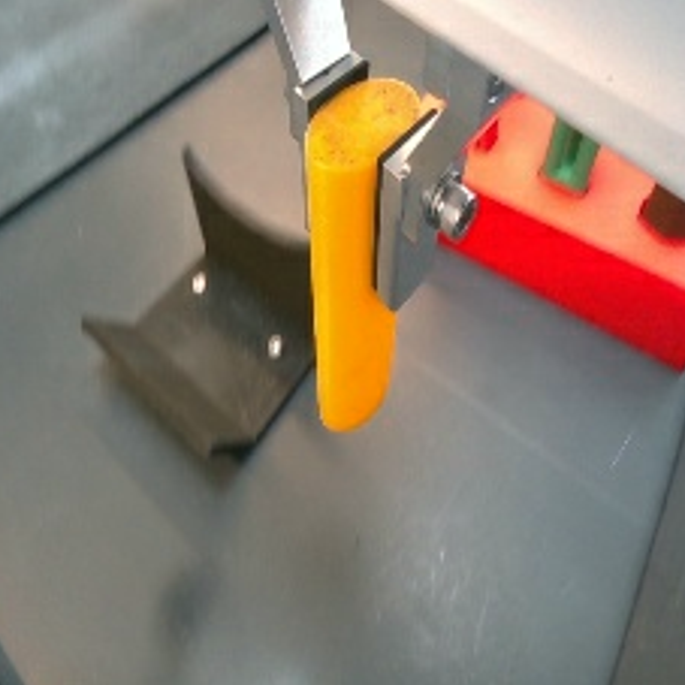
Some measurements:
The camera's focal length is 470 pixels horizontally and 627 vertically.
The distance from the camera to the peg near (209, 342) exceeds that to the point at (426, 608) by 7.9 centimeters.
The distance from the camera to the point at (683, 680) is 20.1 centimeters.
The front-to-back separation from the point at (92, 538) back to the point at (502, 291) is 7.8 centimeters.
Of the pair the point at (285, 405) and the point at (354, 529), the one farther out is the point at (285, 405).
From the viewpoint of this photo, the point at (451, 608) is 24.4 centimeters away.
